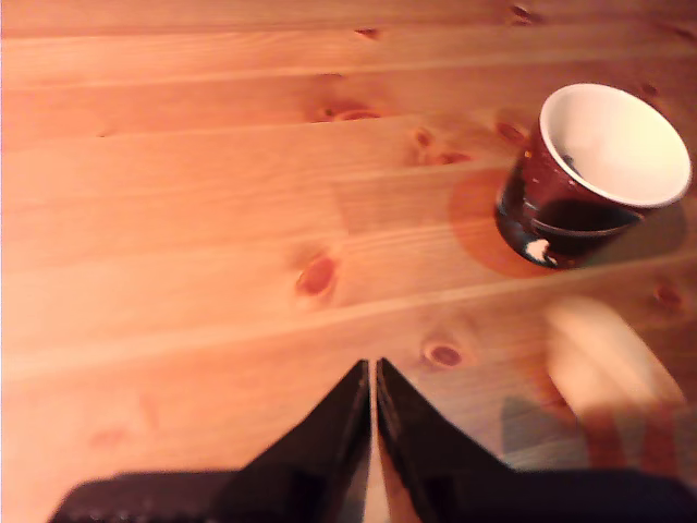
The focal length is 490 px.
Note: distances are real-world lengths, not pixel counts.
1. So how far is the spot at pixel [34, 52] from the spot at pixel [386, 107]?
0.241 m
2. So how far is the spot at pixel [553, 251] from the spot at pixel [361, 106]?
0.165 m
3. So how far is the spot at pixel [631, 125] from the spot at pixel [222, 424]?
0.275 m
4. Does the spot at pixel [553, 251] sit beyond the 0.6 m mark from the camera?
no
